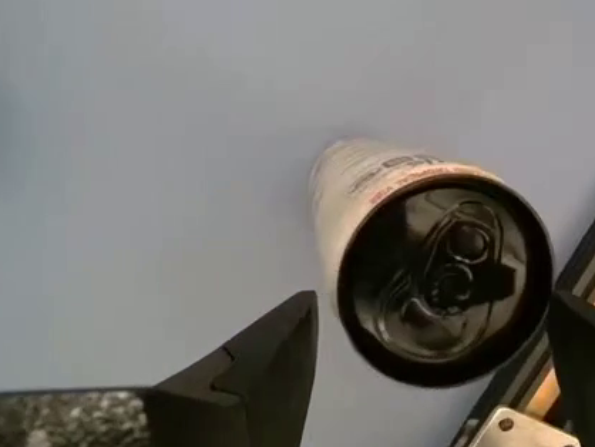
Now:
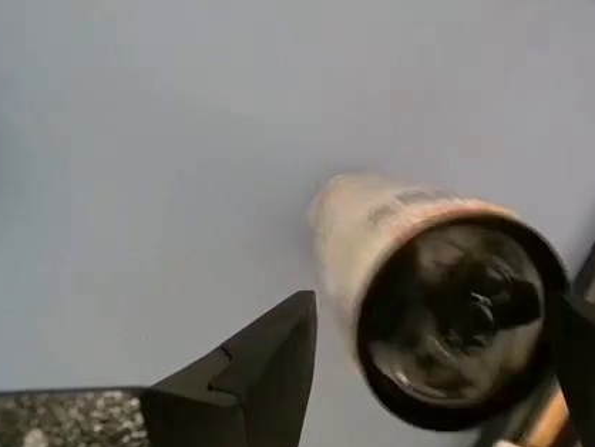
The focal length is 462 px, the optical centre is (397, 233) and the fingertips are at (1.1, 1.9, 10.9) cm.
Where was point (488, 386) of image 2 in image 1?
[473, 342]
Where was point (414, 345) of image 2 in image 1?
[397, 305]
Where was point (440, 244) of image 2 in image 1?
[420, 206]
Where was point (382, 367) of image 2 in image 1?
[365, 326]
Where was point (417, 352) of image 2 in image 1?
[400, 312]
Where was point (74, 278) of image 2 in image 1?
[79, 247]
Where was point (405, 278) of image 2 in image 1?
[385, 239]
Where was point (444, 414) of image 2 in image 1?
[430, 370]
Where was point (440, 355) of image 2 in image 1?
[423, 315]
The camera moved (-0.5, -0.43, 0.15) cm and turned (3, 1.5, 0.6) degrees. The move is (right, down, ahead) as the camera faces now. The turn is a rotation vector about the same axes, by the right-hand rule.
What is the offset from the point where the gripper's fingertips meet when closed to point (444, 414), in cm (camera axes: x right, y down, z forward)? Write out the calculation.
Match in image 1: (430, 370)
Lens distortion: small
Corrected for the turn = (430, 370) rotated by (-3, -1.5, -0.6) degrees = (420, 396)
Shift in x = 420 - 444 = -24 px
Pixels from centre = 420 - 397 = 23 px
Depth = (focal length * move right - pixels from centre * move ahead) / shift = (462 * (-0.5) - 23 * 0.15) / (-24) = (-231 - 3.45) / (-24) = -234.45 / (-24) = 9.8 cm
Right of the camera = (x - centre x) * depth / focal length = (444 - 397) * 9.8 / 462 = 1.0 cm
Down from the camera = (y - centre y) * depth / focal length = (414 - 233) * 9.8 / 462 = 3.8 cm
From the fingertips = (right, down, depth) - fingertips = (1.0, 3.8, 9.8) - (1.1, 1.9, 10.9) = (-0.1, 1.9, -1.1) cm
Would the fingertips close on that exact spot? maybe
